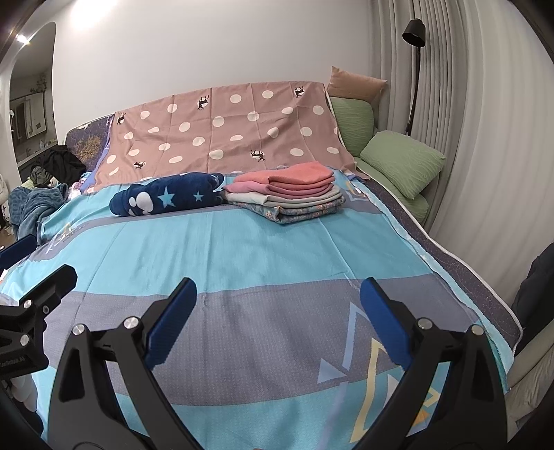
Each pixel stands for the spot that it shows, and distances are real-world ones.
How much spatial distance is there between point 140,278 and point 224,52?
4.554 feet

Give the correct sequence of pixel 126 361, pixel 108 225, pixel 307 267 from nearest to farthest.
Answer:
pixel 126 361, pixel 307 267, pixel 108 225

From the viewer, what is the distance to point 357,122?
3.974ft

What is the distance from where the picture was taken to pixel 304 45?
1082 millimetres

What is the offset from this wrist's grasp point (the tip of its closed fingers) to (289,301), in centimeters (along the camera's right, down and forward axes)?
(1.6, 7.6, 14.8)

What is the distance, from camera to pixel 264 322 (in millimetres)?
249

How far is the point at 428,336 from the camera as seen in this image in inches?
2.17

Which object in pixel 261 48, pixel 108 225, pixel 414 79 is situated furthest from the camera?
pixel 261 48

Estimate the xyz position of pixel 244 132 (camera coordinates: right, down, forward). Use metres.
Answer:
(-0.179, -0.468, 1.060)

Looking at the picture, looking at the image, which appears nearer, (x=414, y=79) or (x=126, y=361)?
(x=126, y=361)

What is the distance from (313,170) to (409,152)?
683 millimetres

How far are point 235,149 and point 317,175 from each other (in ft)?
1.979

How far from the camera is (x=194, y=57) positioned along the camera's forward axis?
1001 millimetres

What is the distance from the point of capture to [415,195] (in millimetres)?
812

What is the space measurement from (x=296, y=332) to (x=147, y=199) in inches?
20.07

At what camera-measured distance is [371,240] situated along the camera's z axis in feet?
1.468

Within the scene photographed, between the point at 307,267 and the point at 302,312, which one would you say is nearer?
the point at 302,312

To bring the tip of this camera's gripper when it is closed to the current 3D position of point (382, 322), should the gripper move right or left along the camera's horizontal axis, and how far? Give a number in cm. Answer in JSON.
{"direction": "right", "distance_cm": 4.6}

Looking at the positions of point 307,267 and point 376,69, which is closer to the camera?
point 307,267

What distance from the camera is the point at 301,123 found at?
3.673ft

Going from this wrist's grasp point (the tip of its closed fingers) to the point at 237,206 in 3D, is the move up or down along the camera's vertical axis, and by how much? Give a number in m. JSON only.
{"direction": "up", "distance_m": 0.069}

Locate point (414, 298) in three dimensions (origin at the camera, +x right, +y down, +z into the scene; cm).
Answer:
(24.2, 13.9, 30.3)

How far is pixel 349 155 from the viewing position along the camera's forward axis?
1.046 metres

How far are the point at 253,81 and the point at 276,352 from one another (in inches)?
55.35

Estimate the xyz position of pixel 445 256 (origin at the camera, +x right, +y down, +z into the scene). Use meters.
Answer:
(0.482, 0.106, 0.465)

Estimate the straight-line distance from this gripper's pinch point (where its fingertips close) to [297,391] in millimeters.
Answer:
151

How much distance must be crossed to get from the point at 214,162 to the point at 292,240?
653 mm
